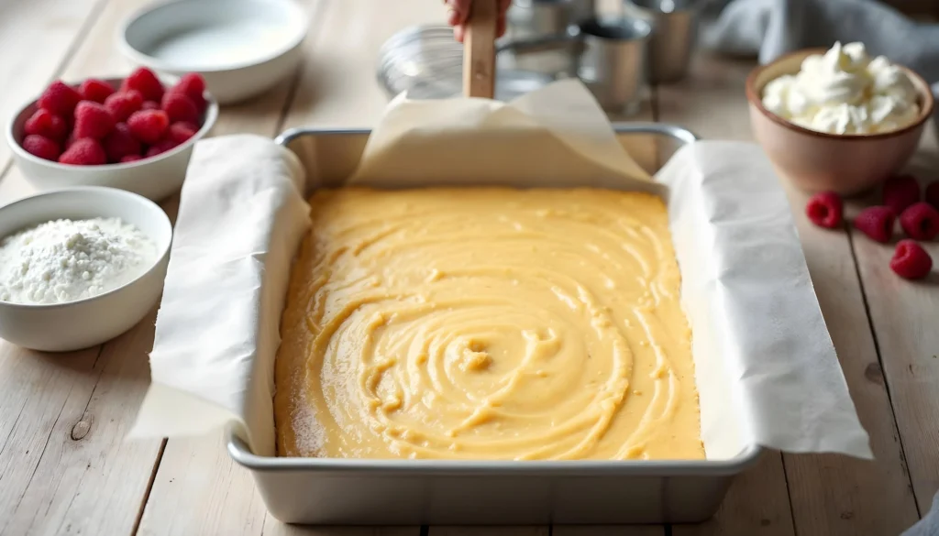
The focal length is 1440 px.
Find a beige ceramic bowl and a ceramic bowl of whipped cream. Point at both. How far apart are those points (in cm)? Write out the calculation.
Beige ceramic bowl: at (829, 148), depth ≈ 83.8 cm
Ceramic bowl of whipped cream: at (836, 116), depth ≈ 84.3 cm
Offset in the image plane ≈ 2.0 cm
Depth offset = 84.3 − 83.8 = 0.5 cm
Total distance = √(offset in the image plane² + depth offset²) = √(2.0² + 0.5²) = 2.1 cm
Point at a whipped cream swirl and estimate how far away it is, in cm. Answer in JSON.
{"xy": [845, 92], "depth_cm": 84.3}
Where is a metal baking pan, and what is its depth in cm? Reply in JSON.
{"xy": [486, 480], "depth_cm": 64.2}
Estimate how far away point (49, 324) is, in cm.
74.2
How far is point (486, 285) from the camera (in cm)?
77.8
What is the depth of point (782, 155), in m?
0.86
